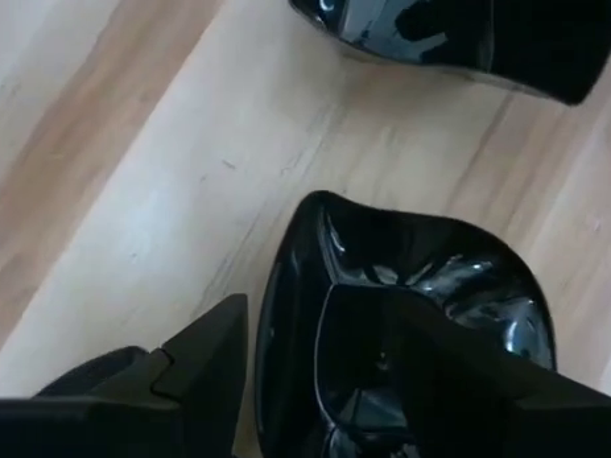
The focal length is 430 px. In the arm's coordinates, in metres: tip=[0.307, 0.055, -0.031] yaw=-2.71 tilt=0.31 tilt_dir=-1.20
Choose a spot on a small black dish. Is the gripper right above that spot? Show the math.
Small black dish: pixel (330, 417)
Spot straight below the gripper: (316, 312)
Gap right in the picture ≈ 0.003 m
Gap up in the picture ≈ -0.027 m
Picture right, in the arm's axes = (cos(yaw), sin(yaw)) = (cos(-2.71), sin(-2.71)) = (-0.908, -0.418)
Picture up, in the arm's axes = (-sin(yaw), cos(yaw)) = (0.418, -0.908)
Move = gap right · picture right + gap up · picture up = 0.003 · (-0.908, -0.418) + (-0.027) · (0.418, -0.908) = (-0.014, 0.023) m
Target = tip + move = (0.307, 0.055) + (-0.014, 0.023) = (0.293, 0.078) m
Length of the move = √((-0.014)² + 0.023²) = 0.027 m
Lined up (within 0.02 m)? 0.027 ≥ 0.02, so no
